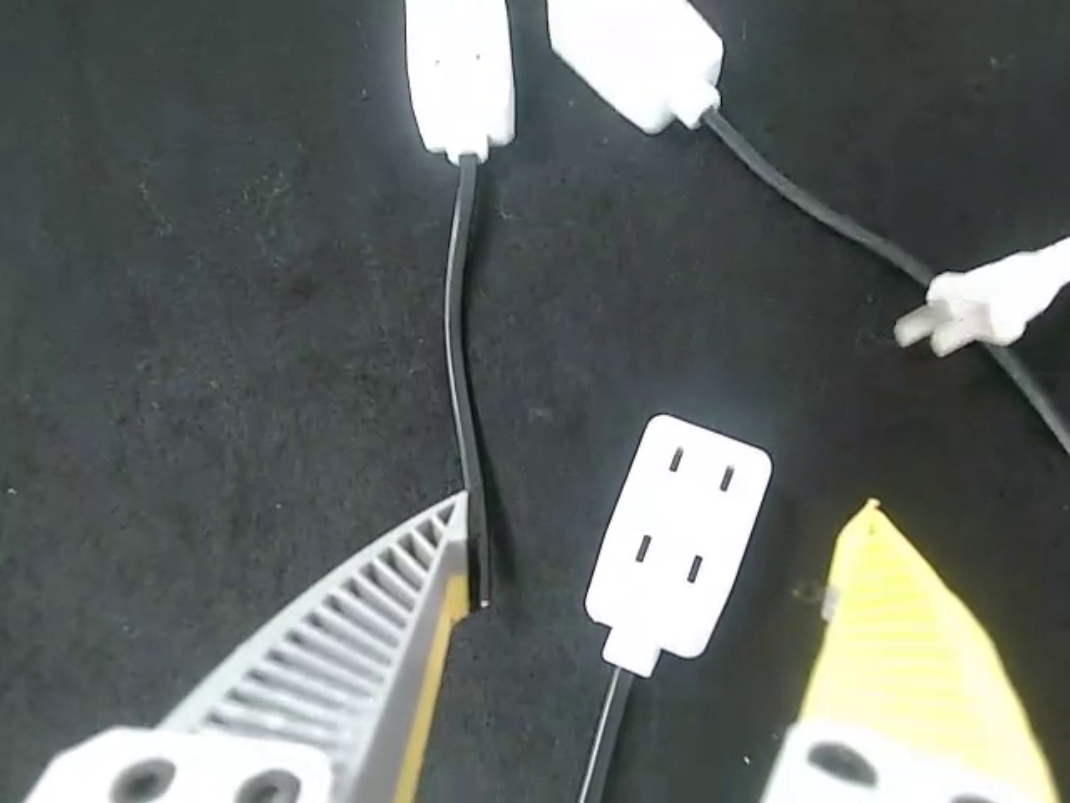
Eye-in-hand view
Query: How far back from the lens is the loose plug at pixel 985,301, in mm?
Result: Around 174 millimeters.
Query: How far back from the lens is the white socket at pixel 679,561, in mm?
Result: Around 164 millimeters.
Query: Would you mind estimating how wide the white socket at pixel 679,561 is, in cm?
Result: roughly 2.9 centimeters
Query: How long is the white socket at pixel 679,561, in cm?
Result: I'd put the white socket at pixel 679,561 at 5.6 centimeters.
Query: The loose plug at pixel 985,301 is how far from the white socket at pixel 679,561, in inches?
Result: Looks like 3.6 inches.
